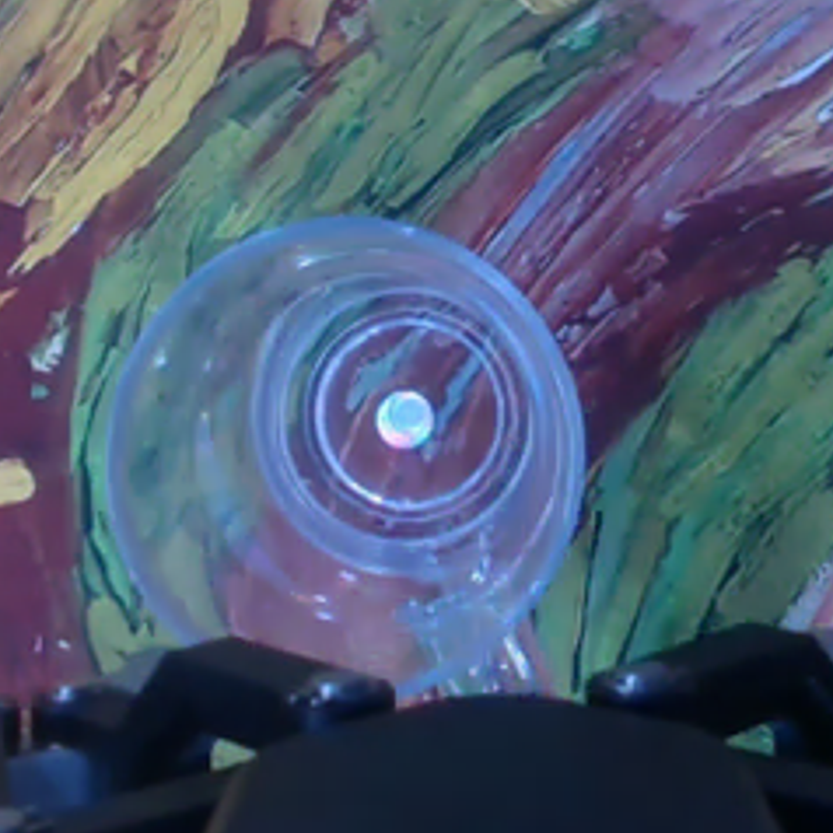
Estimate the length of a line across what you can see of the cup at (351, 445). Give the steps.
Real size ≈ 12.5 cm
Endpoints: (115, 396), (578, 493)
Size in the image = √((578 − 115)² + (493 − 396)²) = 473 px
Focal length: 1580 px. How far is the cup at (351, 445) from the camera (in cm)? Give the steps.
Distance = focal length × real size / size in the image = 1580 × 12.5 / 473 = 41.8 cm
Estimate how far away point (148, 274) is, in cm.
42.5
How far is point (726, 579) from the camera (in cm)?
41.5
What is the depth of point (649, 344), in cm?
42.0
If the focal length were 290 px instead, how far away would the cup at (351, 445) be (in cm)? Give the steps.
Distance = focal length × real size / size in the image = 290 × 12.5 / 473 = 7.7 cm
